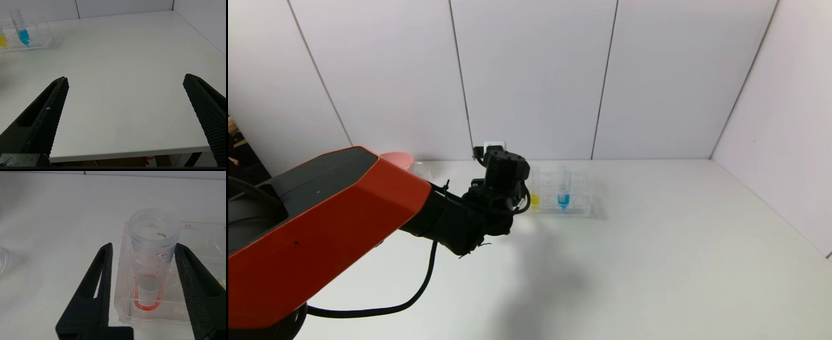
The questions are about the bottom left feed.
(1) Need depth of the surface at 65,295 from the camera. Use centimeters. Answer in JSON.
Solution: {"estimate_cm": 21.0}
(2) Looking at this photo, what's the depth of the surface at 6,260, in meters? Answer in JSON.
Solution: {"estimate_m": 0.244}
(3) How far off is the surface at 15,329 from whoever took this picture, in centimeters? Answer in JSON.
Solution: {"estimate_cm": 19.7}
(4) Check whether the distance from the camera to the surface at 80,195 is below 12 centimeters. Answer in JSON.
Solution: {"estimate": false}
